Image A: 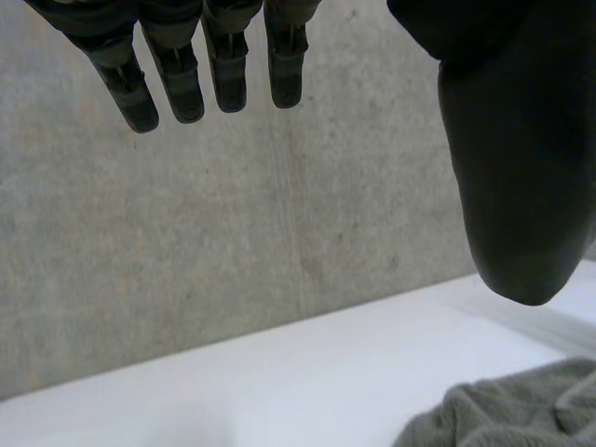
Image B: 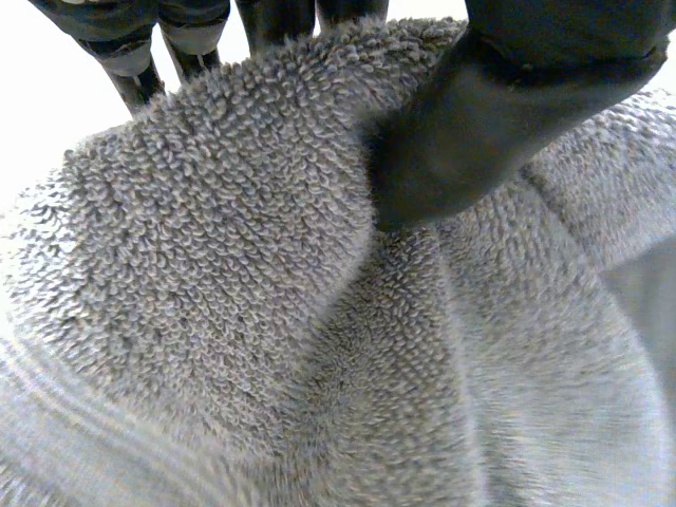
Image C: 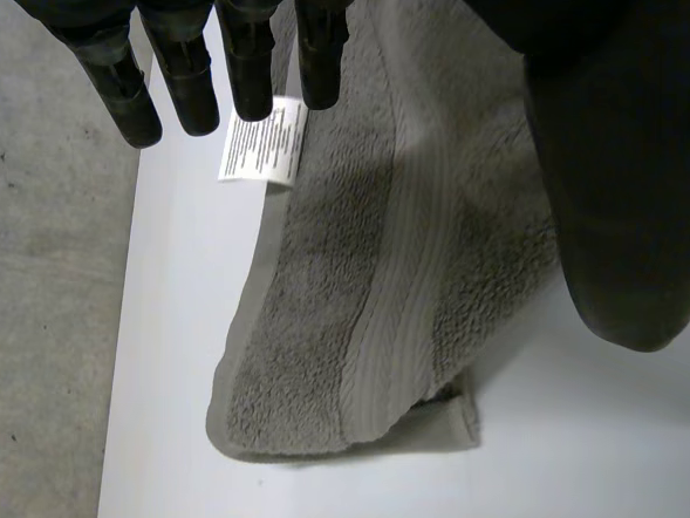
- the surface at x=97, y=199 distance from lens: 655 mm.
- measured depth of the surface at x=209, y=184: 474 mm.
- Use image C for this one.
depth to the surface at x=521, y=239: 171 mm.
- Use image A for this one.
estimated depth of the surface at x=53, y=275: 600 mm.
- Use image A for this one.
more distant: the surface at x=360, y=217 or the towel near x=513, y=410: The surface at x=360, y=217.
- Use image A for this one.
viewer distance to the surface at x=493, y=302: 696 mm.
